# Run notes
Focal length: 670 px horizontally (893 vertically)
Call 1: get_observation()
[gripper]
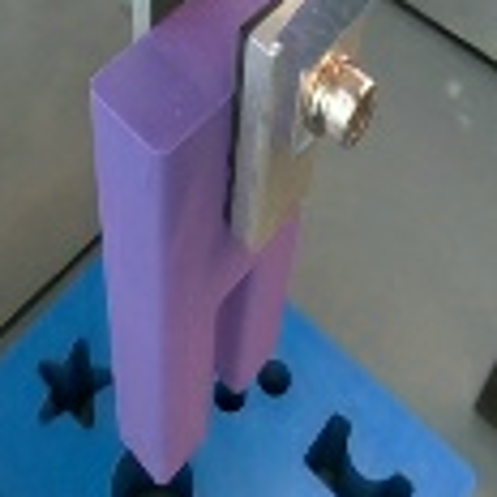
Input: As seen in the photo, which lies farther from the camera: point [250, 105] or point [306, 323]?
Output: Point [306, 323]
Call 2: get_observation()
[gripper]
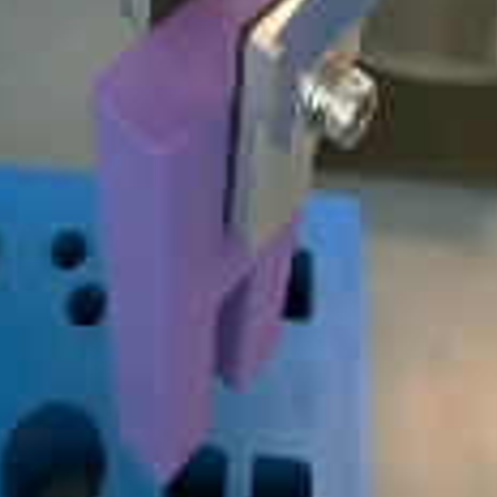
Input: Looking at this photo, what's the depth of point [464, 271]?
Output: About 375 mm
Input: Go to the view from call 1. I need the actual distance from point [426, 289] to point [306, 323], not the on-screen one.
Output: About 121 mm
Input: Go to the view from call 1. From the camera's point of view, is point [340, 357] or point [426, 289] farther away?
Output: Point [426, 289]
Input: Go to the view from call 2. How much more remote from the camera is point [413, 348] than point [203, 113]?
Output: About 225 mm
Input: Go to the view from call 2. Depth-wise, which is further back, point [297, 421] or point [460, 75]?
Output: Point [460, 75]
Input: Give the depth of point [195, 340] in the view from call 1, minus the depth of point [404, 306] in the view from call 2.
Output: -200 mm
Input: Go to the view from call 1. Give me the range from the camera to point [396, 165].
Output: About 540 mm
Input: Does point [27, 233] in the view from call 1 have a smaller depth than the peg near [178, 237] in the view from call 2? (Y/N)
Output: N
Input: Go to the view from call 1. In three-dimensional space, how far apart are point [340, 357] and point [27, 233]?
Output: About 226 mm
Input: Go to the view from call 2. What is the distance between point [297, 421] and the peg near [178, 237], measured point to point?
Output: About 150 mm
